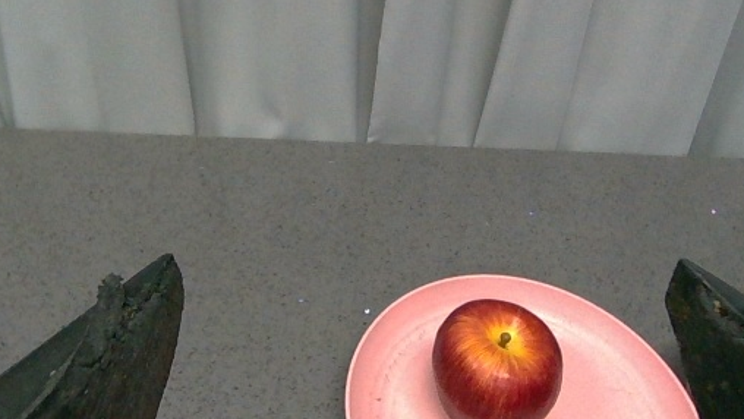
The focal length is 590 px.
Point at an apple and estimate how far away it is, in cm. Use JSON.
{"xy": [495, 352], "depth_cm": 34.6}
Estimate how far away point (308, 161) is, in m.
0.646
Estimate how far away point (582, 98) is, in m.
0.667
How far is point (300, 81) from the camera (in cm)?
64.6
